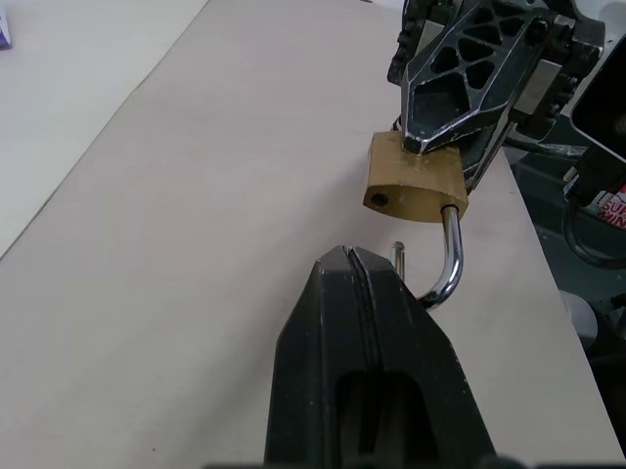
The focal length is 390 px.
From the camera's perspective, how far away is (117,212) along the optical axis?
0.270m

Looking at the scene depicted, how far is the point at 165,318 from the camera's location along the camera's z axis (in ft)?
0.730

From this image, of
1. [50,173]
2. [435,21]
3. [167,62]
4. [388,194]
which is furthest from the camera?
[167,62]

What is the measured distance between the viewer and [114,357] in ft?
0.669

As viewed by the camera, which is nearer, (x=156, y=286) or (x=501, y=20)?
(x=501, y=20)

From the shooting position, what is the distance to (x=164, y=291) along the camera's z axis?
23.3 centimetres

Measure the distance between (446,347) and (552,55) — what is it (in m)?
0.110

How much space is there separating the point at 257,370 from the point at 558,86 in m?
0.185

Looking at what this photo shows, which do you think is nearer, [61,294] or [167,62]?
[61,294]

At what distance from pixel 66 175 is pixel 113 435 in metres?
0.202

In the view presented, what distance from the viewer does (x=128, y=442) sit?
17.8 centimetres

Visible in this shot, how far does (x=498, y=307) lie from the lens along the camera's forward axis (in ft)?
0.821

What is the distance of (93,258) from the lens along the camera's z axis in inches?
9.58

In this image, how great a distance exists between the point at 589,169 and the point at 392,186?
121 millimetres

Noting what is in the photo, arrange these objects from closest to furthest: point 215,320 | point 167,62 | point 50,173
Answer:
1. point 215,320
2. point 50,173
3. point 167,62

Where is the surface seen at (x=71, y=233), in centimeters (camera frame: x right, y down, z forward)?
(-16.1, -0.2, 25.5)

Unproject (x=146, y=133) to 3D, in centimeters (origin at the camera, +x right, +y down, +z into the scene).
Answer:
(-14.5, -9.0, 33.4)

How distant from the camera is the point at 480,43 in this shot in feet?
0.349

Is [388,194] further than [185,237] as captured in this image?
No

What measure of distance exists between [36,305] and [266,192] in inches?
6.47

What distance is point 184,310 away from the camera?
22.7 cm

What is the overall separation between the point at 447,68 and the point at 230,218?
199 mm

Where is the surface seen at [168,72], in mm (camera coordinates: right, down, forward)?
(-153, -173, 405)
